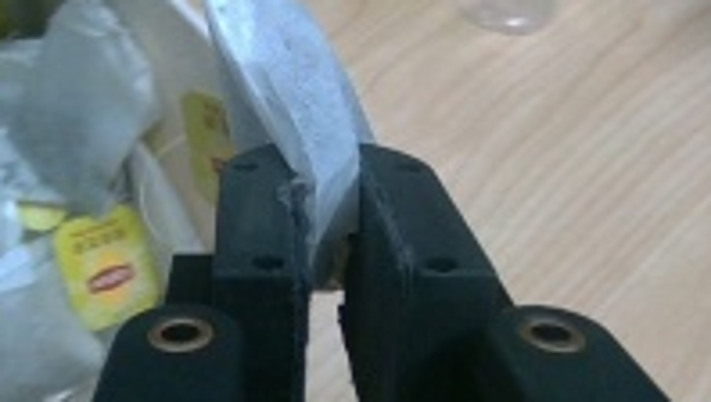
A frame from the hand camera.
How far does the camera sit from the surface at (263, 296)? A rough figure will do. 3 in.
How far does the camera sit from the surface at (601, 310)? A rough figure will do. 11 in.
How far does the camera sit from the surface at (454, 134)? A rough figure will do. 13 in.
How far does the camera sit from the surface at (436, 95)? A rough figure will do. 13 in.
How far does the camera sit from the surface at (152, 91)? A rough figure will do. 8 in.
